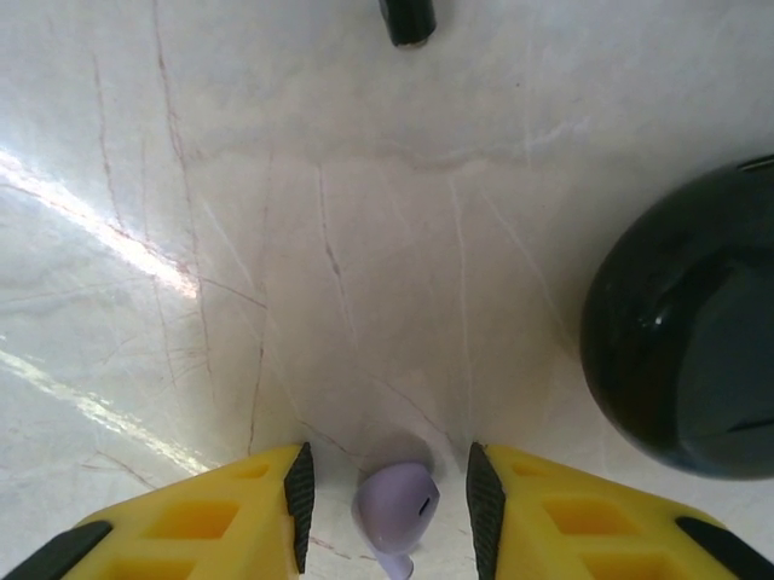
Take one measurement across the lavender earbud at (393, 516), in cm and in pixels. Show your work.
Real span ≈ 1.5 cm
Endpoints: (353, 501), (426, 528)
Span in pixels = sqrt((426 - 353)^2 + (528 - 501)^2) = 78 px
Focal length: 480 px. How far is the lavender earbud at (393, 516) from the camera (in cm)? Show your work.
Depth = focal length * real span / span in pixels = 480 * 1.5 / 78 = 9.2 cm
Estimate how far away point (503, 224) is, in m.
0.072
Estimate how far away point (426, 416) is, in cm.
8.8
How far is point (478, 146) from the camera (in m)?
0.066
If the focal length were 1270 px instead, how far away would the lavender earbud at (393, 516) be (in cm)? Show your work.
Depth = focal length * real span / span in pixels = 1270 * 1.5 / 78 = 24.4 cm
